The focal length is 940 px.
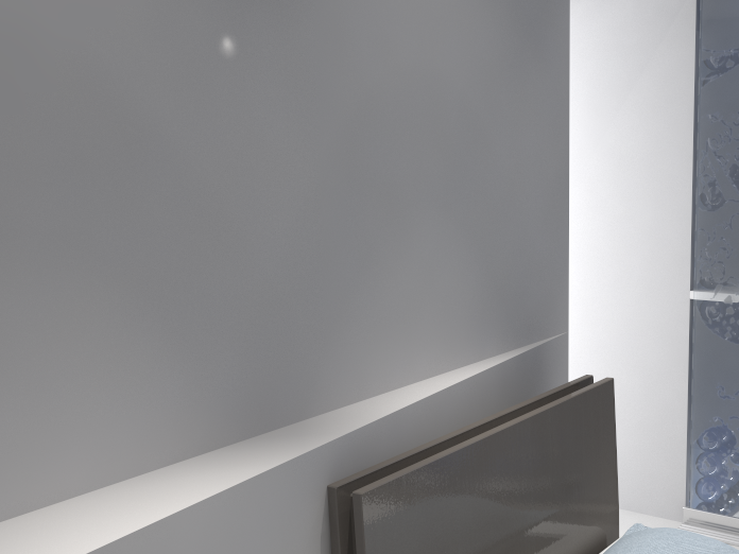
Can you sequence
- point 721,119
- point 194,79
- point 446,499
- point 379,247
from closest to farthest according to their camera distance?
point 194,79 < point 446,499 < point 379,247 < point 721,119

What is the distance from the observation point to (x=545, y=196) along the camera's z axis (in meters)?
2.53

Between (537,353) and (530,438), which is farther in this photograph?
(537,353)

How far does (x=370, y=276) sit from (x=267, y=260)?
0.98 ft

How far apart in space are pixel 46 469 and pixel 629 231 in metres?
2.62

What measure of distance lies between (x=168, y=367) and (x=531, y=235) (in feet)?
3.97

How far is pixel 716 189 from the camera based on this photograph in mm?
3291

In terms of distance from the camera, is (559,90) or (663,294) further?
(663,294)

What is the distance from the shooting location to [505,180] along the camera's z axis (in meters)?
2.37

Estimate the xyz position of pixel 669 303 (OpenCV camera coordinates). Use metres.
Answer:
(1.13, 0.10, 3.47)

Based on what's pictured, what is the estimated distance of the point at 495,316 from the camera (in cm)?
237

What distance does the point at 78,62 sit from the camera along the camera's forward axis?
1.42m

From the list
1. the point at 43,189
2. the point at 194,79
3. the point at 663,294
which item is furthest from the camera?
the point at 663,294

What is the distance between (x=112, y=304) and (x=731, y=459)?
262 centimetres

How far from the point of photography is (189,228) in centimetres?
160

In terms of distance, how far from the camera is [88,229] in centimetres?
145

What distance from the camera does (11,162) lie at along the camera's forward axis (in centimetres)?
135

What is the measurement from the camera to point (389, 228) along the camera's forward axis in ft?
6.60

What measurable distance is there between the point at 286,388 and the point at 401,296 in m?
0.39

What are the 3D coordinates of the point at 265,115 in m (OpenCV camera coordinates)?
(-0.19, -0.29, 1.72)

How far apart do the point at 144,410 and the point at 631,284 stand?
8.01 ft

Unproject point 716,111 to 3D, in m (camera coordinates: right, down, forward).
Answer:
(1.22, -0.58, 3.26)

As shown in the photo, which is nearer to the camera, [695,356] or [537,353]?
[537,353]
